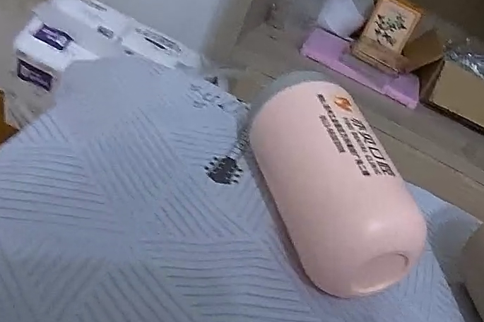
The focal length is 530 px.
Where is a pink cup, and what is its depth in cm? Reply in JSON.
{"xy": [335, 188], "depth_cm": 22.6}
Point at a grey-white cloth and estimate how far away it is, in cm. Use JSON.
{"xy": [41, 280], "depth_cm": 18.6}
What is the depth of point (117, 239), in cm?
22.0
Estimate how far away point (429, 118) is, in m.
0.693
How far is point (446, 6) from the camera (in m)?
0.773
